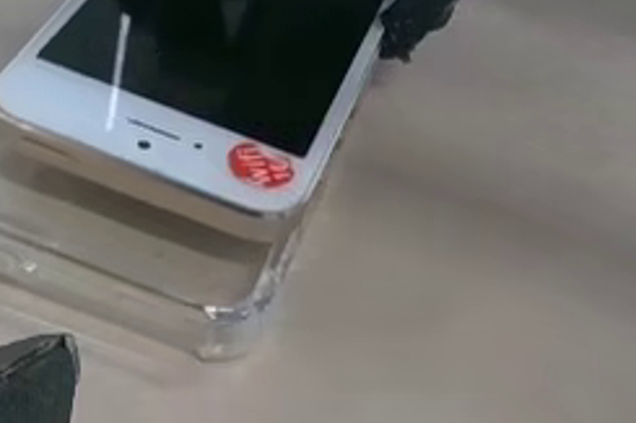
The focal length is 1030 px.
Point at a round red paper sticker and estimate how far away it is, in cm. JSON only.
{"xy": [263, 169], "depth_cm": 17.2}
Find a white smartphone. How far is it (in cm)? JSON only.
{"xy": [206, 66], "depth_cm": 18.5}
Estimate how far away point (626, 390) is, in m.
0.173
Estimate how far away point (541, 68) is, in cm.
23.2
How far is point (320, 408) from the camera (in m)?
0.155
